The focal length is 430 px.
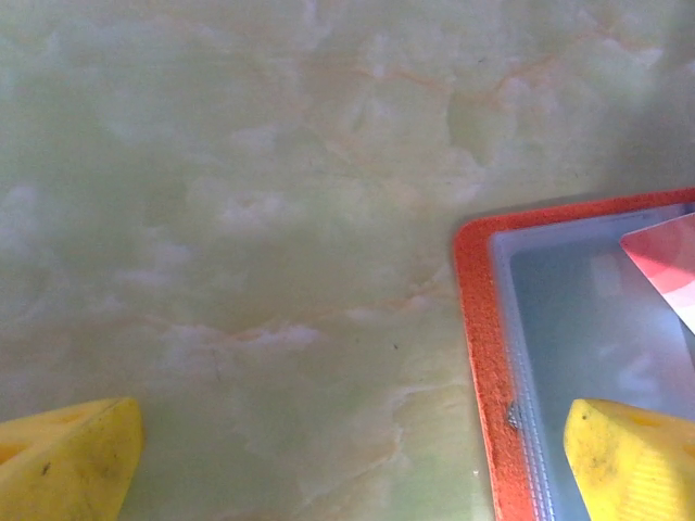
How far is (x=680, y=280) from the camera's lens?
0.103 meters

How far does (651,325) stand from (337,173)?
3.71 inches

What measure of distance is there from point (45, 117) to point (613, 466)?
0.138 meters

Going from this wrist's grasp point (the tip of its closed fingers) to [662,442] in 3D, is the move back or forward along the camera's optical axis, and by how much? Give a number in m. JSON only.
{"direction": "back", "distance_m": 0.026}

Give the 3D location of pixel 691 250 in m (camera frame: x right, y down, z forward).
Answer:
(0.081, -0.002, 0.100)

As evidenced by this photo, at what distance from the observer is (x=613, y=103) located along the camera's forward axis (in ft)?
0.408

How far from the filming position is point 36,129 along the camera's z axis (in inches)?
3.69

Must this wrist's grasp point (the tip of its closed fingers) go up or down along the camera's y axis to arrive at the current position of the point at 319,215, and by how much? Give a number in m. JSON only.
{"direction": "up", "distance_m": 0.041}

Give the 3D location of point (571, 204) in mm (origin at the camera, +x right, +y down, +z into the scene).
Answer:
(63, -16, 119)

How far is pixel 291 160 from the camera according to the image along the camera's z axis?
0.105 metres

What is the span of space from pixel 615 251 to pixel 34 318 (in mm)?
145

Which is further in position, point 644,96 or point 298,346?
point 644,96

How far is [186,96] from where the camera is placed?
0.329ft

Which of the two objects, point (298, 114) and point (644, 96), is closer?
point (298, 114)

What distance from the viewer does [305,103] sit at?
10.6cm

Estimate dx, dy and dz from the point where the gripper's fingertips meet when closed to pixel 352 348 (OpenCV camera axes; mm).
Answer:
(0, -8, 11)

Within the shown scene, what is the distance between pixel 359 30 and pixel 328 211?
0.048 meters

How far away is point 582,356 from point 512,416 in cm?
2.5

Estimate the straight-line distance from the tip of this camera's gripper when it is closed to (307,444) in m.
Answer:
0.020

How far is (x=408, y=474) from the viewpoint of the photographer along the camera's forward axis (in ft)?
0.353

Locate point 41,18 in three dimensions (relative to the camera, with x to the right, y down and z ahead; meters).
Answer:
(-0.069, -0.054, 0.095)

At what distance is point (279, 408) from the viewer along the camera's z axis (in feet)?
0.334

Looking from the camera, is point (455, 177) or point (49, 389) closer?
point (49, 389)

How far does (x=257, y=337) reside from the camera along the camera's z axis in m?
0.101

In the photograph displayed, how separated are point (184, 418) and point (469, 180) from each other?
9.2 centimetres
